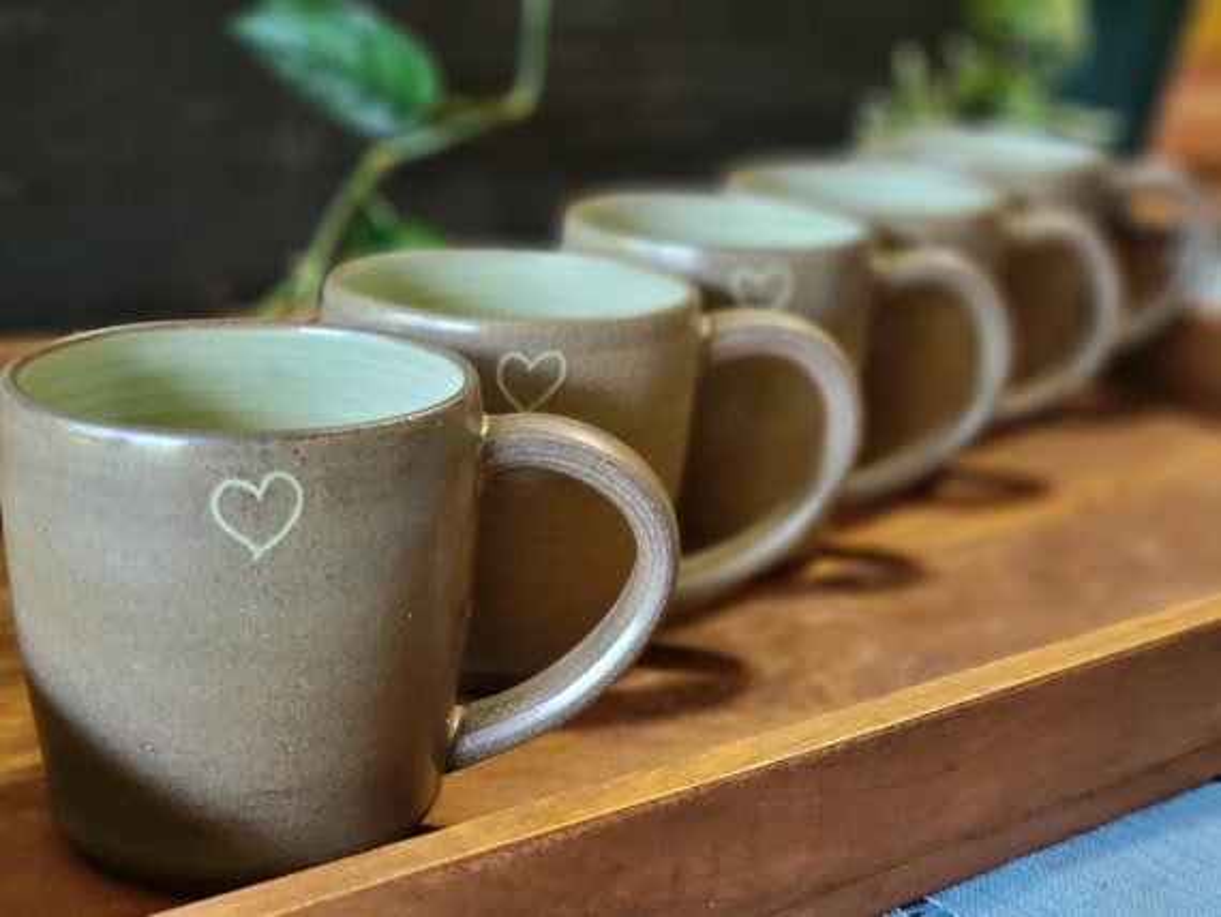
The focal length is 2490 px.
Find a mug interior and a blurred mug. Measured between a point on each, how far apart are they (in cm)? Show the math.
Mug interior: at (234, 376), depth ≈ 50.4 cm
Blurred mug: at (609, 386), depth ≈ 53.9 cm
Difference across the image ≈ 7.6 cm
Depth difference = 53.9 - 50.4 = 3.5 cm
Straight-line distance = sqrt(difference across the image^2 + depth difference^2) = sqrt(7.6^2 + 3.5^2) = 8.4 cm
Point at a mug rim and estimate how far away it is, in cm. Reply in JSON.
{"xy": [502, 320], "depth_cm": 52.7}
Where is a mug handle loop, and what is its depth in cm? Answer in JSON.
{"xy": [622, 615], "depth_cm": 49.6}
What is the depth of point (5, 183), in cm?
71.6
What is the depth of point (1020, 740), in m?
0.512
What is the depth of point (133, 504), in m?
0.445
